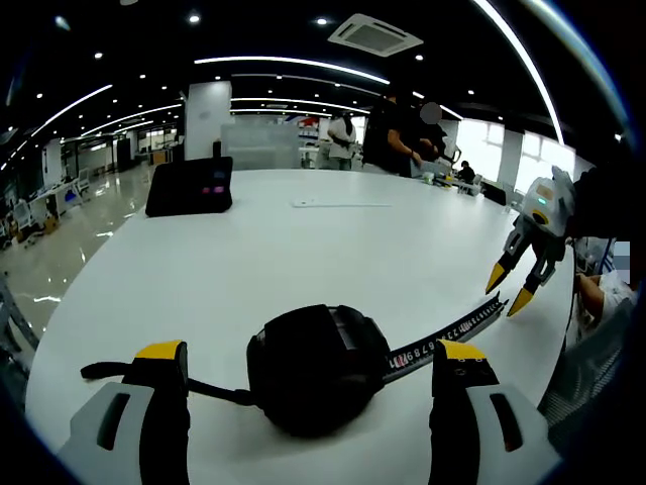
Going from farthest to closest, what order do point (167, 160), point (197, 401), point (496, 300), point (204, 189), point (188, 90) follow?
point (167, 160), point (188, 90), point (204, 189), point (496, 300), point (197, 401)

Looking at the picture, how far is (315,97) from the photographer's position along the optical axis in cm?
497.7

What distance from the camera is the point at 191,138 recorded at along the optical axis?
361.2 cm

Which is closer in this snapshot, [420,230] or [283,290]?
[283,290]

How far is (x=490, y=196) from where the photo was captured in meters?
1.384

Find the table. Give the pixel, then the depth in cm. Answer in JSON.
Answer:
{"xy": [373, 243], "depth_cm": 38.3}

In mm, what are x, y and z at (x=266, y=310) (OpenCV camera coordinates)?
(-55, 69, 216)

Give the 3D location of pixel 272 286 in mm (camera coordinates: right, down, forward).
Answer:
(-57, 49, 253)

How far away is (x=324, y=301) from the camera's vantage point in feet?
0.782

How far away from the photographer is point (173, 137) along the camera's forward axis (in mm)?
3893

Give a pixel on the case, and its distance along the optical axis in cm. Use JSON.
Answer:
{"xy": [318, 369], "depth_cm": 8.4}

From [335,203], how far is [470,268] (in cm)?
38.0

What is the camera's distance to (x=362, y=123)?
16.732ft

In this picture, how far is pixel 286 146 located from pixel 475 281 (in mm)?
1132

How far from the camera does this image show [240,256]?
30.5cm

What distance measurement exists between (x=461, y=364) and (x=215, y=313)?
8.64 inches

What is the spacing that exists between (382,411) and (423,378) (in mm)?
53

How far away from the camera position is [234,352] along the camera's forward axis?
16.4 cm

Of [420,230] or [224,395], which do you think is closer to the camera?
[224,395]
